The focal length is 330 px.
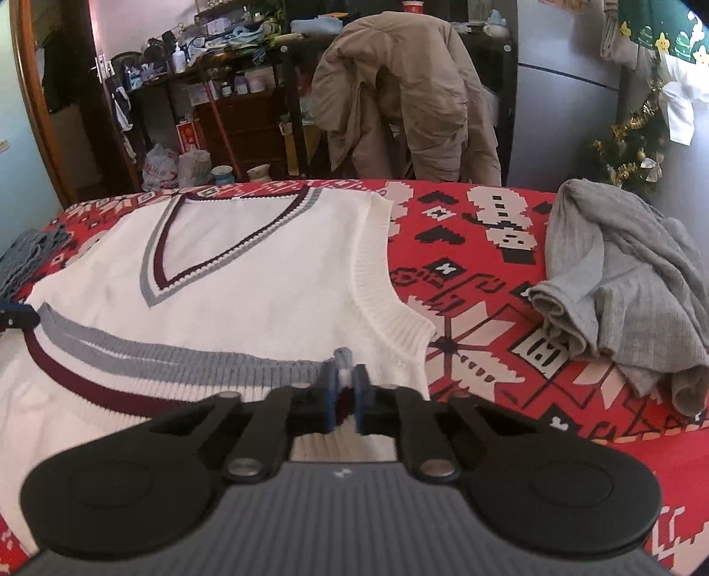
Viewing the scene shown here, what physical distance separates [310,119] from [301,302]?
1490mm

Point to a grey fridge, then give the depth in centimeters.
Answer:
[563,102], 93.2 centimeters

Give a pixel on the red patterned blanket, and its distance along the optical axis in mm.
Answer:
(479, 247), 257 mm

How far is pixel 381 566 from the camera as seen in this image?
0.033 metres

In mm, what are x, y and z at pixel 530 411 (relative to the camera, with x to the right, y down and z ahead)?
(102, 65, 147)

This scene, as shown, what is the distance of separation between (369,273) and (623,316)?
0.184 metres

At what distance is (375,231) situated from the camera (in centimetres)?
27.6

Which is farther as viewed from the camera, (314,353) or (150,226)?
(150,226)

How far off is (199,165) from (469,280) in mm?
1835

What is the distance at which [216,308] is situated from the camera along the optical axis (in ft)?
0.740

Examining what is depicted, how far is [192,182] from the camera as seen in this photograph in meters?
1.708

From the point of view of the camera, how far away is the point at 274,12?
1237mm

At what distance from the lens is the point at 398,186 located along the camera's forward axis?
0.355 m

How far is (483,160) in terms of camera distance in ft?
2.765

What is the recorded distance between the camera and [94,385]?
0.174 meters

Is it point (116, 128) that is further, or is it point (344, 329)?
point (116, 128)

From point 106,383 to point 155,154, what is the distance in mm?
2103

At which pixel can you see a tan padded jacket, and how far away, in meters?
(399,89), 0.782 meters

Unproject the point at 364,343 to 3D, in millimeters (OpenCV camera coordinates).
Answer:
(13, 30, 188)

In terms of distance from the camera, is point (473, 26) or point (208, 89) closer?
point (473, 26)
